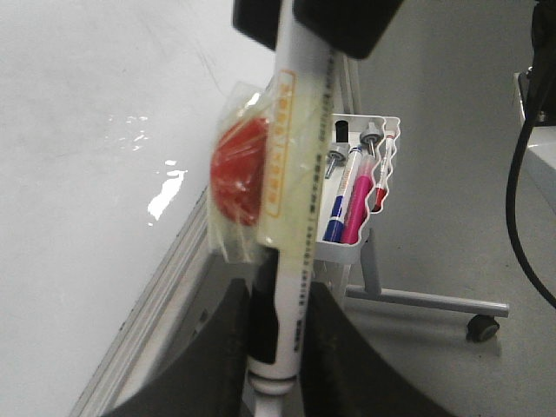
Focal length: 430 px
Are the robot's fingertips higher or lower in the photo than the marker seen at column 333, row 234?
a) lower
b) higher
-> a)
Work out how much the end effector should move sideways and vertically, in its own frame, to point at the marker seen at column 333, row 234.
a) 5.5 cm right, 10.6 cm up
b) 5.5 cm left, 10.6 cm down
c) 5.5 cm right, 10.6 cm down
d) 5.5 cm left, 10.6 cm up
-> c)
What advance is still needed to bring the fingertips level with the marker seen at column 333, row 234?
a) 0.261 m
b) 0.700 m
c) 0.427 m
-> a)
